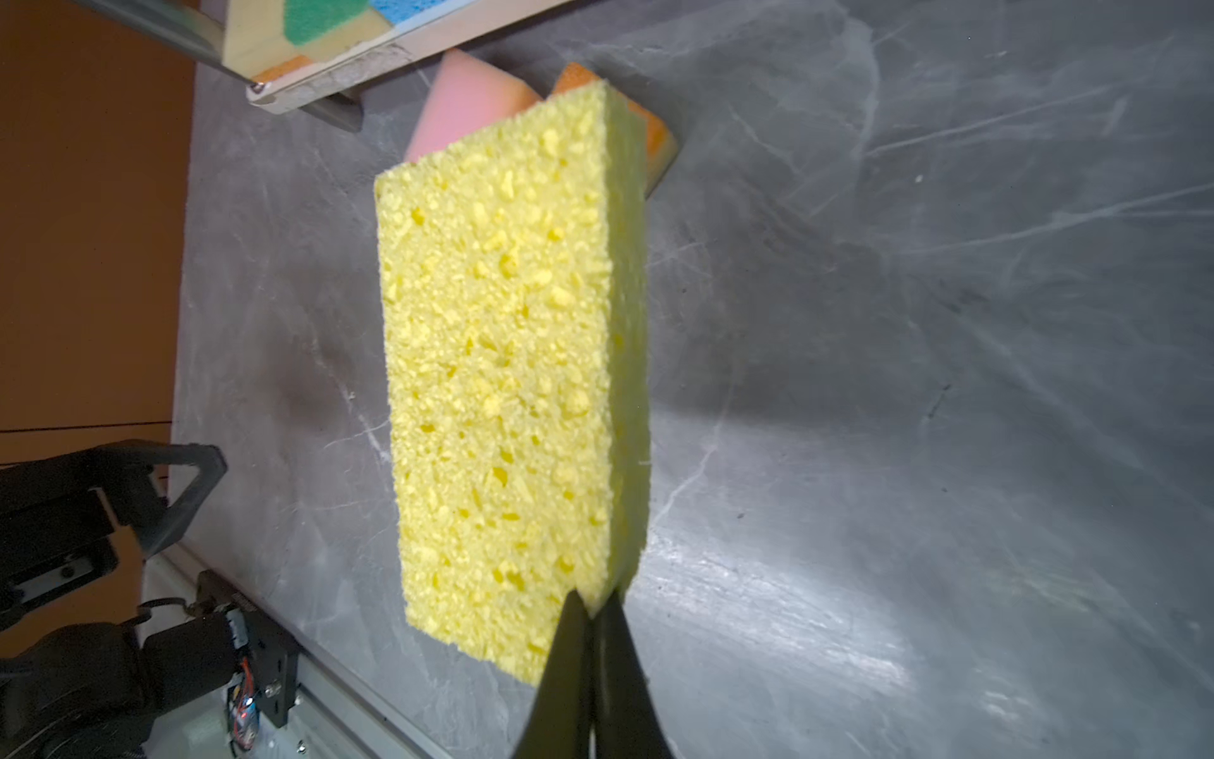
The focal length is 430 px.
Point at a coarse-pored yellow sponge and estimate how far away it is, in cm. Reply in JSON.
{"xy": [513, 367], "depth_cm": 9.2}
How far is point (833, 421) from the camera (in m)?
0.167
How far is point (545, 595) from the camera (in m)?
0.091
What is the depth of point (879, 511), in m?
0.159
